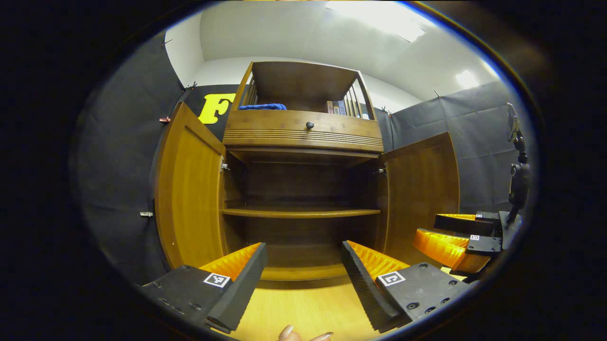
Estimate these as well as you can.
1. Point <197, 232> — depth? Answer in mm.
It's 244 mm away.
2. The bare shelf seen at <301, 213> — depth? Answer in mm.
It's 460 mm away.
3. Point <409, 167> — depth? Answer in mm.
It's 371 mm away.
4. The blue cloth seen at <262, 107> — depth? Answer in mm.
It's 531 mm away.
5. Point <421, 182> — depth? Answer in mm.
It's 323 mm away.
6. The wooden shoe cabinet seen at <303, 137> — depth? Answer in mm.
It's 475 mm away.
